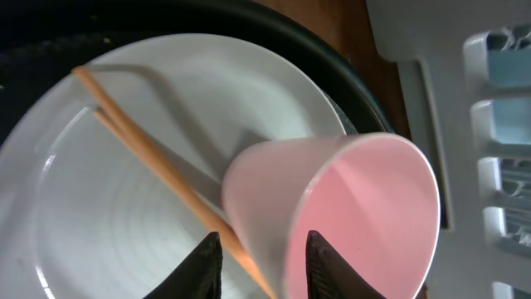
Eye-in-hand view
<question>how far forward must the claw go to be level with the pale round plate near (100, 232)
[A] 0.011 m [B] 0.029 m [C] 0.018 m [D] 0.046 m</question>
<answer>[B]</answer>
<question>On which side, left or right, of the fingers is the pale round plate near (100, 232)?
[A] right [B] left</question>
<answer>[B]</answer>
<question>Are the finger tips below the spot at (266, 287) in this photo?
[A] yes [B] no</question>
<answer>[B]</answer>
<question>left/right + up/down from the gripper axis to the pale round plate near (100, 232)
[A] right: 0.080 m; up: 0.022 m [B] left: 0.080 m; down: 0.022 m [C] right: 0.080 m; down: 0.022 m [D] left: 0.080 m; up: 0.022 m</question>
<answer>[B]</answer>
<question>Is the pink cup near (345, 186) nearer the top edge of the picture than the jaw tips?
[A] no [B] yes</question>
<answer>[B]</answer>
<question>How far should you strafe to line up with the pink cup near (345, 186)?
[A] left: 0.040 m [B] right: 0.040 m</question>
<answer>[B]</answer>
